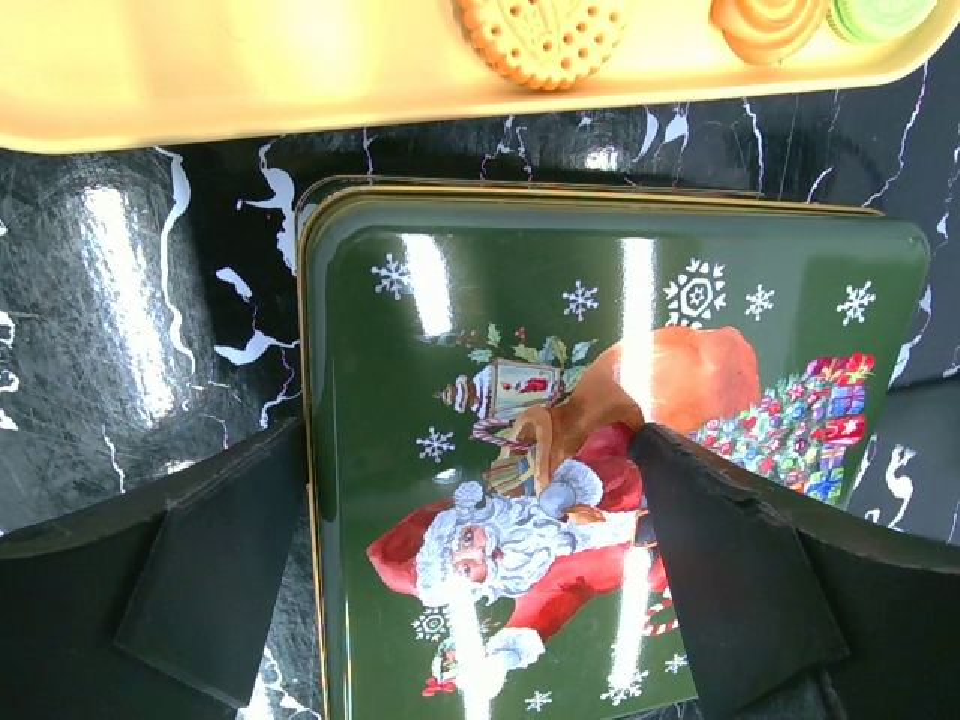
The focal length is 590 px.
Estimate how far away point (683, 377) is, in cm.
14.7
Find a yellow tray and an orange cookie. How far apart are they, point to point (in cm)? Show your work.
Yellow tray: pixel (101, 74), depth ≈ 13.6 cm
Orange cookie: pixel (542, 44), depth ≈ 15.4 cm
Gap in the image plane ≈ 10.7 cm
Depth gap = 15.4 - 13.6 = 1.8 cm
Total distance = √(gap in the image plane² + depth gap²) = √(10.7² + 1.8²) = 10.9 cm
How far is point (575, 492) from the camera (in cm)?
15.1
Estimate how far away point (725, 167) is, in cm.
20.3
